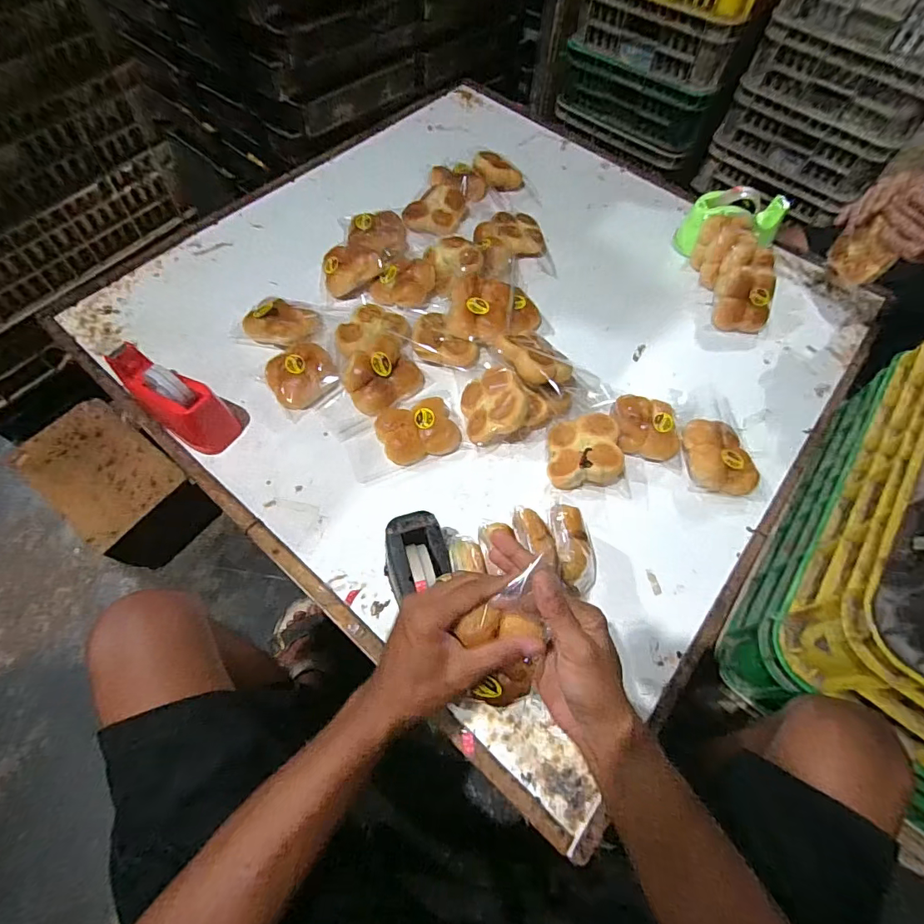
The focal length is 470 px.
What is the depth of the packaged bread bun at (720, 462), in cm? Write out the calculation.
Edges: (683, 459), (752, 459)
Actual size ≈ 10.9 cm
Size in the image = 752 - 683 = 69 px
Depth = focal length · actual size / size in the image = 470 · 10.9 / 69 = 74.2 cm
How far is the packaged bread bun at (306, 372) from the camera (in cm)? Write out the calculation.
Edges: (273, 393), (331, 356)
Actual size ≈ 11.6 cm
Size in the image = √((331 - 273)² + (393 - 356)²) = 69 px
Depth = focal length · actual size / size in the image = 470 · 11.6 / 69 = 79.0 cm
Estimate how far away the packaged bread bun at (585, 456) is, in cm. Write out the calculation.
Edges: (546, 454), (624, 454)
Actual size ≈ 12.2 cm
Size in the image = 624 - 546 = 78 px
Depth = focal length · actual size / size in the image = 470 · 12.2 / 78 = 73.5 cm
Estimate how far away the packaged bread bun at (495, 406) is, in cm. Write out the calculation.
Edges: (495, 367), (495, 445)
Actual size ≈ 12.6 cm
Size in the image = 445 - 367 = 78 px
Depth = focal length · actual size / size in the image = 470 · 12.6 / 78 = 75.9 cm
